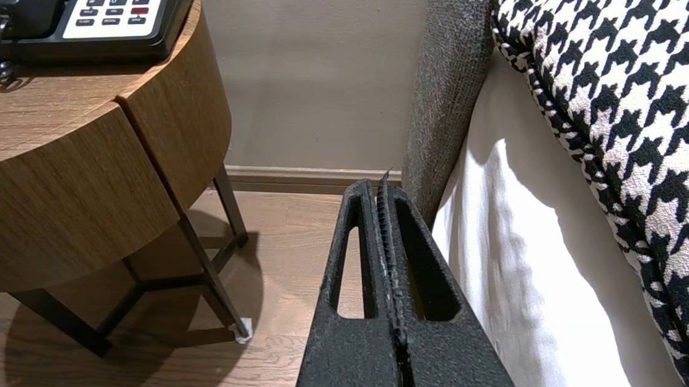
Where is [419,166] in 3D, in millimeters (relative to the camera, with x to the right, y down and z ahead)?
(114, -40, 611)

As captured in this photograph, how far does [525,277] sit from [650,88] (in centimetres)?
13.8

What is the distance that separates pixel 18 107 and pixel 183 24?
0.157 metres

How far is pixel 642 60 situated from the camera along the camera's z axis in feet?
0.724

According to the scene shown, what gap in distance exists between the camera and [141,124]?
340mm

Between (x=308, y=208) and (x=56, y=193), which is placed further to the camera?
(x=308, y=208)

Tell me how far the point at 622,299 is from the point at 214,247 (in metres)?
0.865

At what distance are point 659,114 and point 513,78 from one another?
0.163 metres

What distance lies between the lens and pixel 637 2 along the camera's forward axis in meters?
0.238

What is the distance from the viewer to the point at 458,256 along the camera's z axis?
440mm

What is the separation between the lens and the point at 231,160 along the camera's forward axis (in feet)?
3.234

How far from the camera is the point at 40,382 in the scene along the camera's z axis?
0.758m

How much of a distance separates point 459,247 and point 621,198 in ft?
0.755

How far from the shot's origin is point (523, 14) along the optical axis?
0.997 ft

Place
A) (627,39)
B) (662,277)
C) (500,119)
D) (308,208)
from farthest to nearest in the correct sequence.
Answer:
(308,208) > (500,119) > (627,39) > (662,277)

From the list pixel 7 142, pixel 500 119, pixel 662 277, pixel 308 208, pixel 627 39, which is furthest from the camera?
pixel 308 208

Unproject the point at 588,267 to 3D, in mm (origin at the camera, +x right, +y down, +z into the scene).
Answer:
(149, 45, 244)

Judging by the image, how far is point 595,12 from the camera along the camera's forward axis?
9.95 inches

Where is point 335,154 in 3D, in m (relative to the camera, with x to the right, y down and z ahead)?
(-0.021, -0.092, 0.962)

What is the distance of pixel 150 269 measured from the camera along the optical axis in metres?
0.870

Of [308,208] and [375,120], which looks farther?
[308,208]

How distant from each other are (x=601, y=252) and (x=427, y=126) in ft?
1.096

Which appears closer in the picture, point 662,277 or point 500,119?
point 662,277
